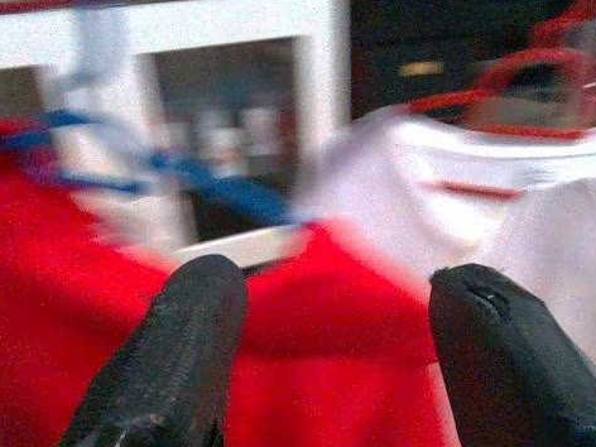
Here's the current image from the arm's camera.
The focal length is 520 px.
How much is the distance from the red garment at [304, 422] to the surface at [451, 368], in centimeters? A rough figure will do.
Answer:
About 18 cm.
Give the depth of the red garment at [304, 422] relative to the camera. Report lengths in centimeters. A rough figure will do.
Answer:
About 25 cm.
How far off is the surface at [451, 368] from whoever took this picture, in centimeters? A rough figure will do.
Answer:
About 9 cm.
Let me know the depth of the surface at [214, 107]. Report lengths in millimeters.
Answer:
About 889 mm.
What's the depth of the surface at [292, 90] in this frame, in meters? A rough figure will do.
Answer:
About 0.88 m.
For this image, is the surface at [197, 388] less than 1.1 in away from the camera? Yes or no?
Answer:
No.
